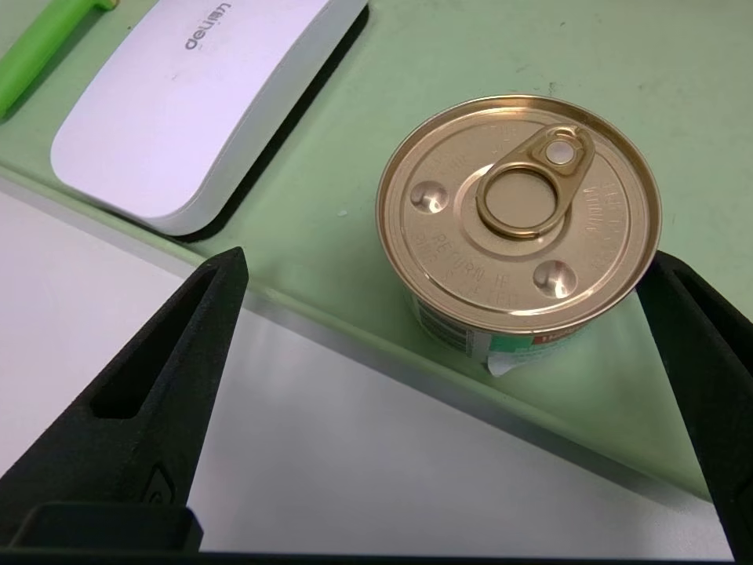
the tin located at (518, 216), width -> approximately 2.5 inches
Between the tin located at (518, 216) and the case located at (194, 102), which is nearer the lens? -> the tin
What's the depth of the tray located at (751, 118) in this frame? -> approximately 6.5 inches
